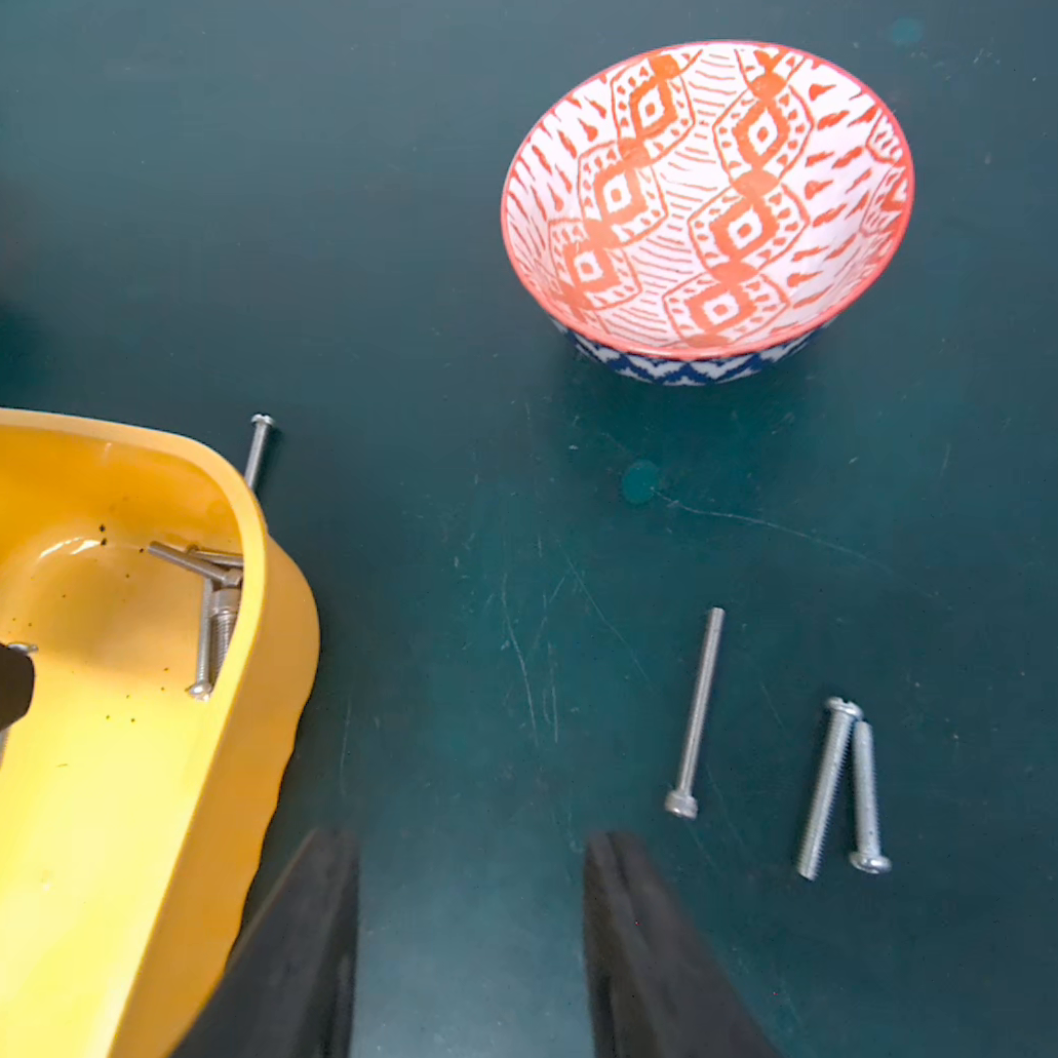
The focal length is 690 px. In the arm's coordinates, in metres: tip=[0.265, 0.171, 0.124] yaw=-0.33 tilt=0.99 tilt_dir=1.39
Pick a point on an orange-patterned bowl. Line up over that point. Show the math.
Orange-patterned bowl: at (710, 182)
Spot straight below the gripper: (542, 885)
Error right in the picture ≈ 0.078 m
Error up in the picture ≈ 0.215 m
Picture right, in the arm's axes = (cos(yaw), sin(yaw)) = (cos(-0.33), sin(-0.33)) = (0.946, -0.324)
Picture up, in the arm's axes = (-sin(yaw), cos(yaw)) = (0.324, 0.946)
Move = error right · picture right + error up · picture up = 0.078 · (0.946, -0.324) + 0.215 · (0.324, 0.946) = (0.143, 0.178) m
Target = tip + move = (0.265, 0.171) + (0.143, 0.178) = (0.408, 0.349) m
Distance to move = √(0.143² + 0.178²) = 0.228 m
Lined up before moving (within 0.02 m)? 0.228 ≥ 0.02, so no
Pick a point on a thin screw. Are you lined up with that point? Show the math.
Thin screw: at (867, 858)
Spot straight below the gripper: (542, 885)
Error right in the picture ≈ 0.082 m
Error up in the picture ≈ 0.006 m
Picture right, in the arm's axes = (cos(yaw), sin(yaw)) = (cos(-0.33), sin(-0.33)) = (0.946, -0.324)
Picture up, in the arm's axes = (-sin(yaw), cos(yaw)) = (0.324, 0.946)
Move = error right · picture right + error up · picture up = 0.082 · (0.946, -0.324) + 0.006 · (0.324, 0.946) = (0.080, -0.021) m
Target = tip + move = (0.265, 0.171) + (0.080, -0.021) = (0.345, 0.150) m
Distance to move = √(0.080² + (-0.021)²) = 0.083 m
Lined up (within 0.02 m)? 0.083 ≥ 0.02, so no
